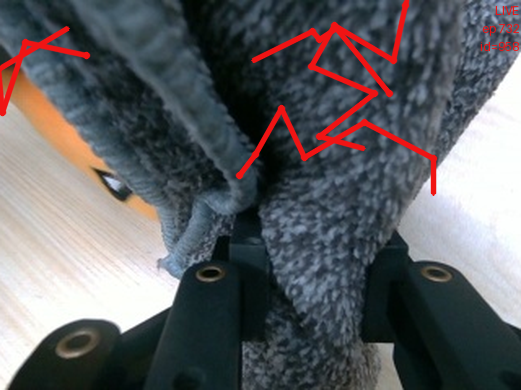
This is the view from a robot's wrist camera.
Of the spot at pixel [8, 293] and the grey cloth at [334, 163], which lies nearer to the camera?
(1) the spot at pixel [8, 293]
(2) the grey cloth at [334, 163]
2
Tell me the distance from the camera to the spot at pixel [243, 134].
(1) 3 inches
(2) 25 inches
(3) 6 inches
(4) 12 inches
1
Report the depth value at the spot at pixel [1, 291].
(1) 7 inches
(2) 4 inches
1
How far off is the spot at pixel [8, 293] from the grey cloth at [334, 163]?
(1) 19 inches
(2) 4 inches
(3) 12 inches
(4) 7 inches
4
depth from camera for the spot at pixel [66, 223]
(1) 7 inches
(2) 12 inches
1
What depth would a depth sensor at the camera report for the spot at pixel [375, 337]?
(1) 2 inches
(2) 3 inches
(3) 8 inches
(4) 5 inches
2
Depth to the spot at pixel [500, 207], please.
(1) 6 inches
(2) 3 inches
1
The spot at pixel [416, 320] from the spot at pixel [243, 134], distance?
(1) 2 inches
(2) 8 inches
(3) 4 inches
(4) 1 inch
1
